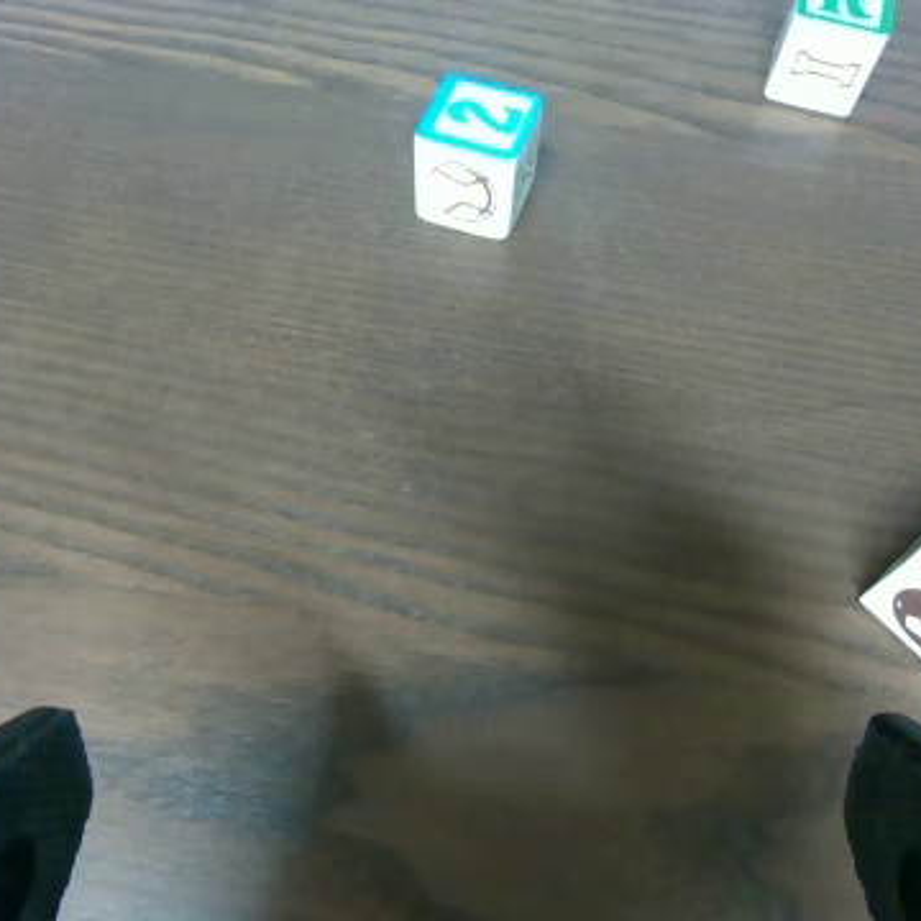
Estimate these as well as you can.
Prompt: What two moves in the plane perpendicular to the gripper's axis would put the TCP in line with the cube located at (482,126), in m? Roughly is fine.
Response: right: 0.01; up: 0.05

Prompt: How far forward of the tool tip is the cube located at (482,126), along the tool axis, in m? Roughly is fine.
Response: 0.17

